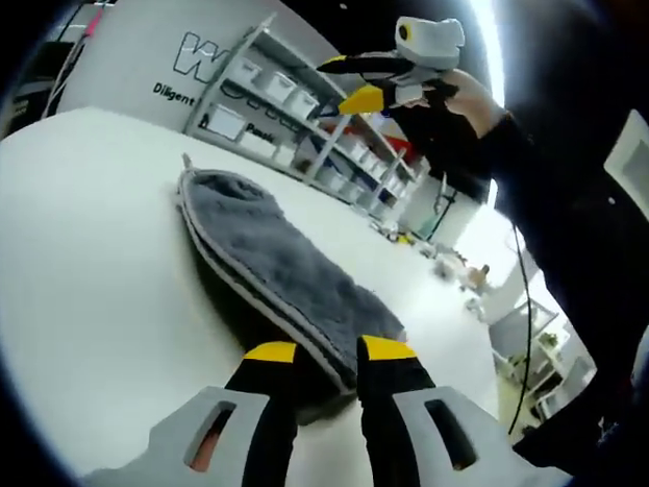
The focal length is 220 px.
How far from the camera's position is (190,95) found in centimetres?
167.7

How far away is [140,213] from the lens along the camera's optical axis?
174 millimetres

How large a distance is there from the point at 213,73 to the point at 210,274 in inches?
105.62

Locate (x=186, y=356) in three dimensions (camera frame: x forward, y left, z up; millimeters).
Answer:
(99, 81, -67)

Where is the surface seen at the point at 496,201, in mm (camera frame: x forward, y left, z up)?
(4293, -4373, 1048)

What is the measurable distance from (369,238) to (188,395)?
0.78m

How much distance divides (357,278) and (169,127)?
8.577ft

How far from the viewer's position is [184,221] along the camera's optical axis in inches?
8.71

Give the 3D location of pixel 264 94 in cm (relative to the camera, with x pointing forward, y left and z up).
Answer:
(165.8, 56.6, 138.1)

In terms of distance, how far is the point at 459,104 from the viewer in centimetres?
21.4

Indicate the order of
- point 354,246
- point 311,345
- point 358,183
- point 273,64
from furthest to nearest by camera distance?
point 358,183, point 273,64, point 354,246, point 311,345

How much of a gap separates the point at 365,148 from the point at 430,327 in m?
3.06

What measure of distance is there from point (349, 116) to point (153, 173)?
8.511 ft

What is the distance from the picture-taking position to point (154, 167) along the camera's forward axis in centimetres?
28.7

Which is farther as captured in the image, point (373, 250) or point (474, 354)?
point (373, 250)

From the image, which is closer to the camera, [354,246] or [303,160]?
[354,246]

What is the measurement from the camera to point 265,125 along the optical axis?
2.52 m

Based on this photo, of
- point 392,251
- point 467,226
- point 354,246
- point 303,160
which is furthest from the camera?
point 467,226

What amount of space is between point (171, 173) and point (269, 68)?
2611 mm

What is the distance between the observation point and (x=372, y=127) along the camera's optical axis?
2.76 m

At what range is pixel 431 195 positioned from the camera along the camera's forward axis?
5.33 m

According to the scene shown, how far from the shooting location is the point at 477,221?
467.8 cm

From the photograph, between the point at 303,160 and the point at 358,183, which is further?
the point at 358,183
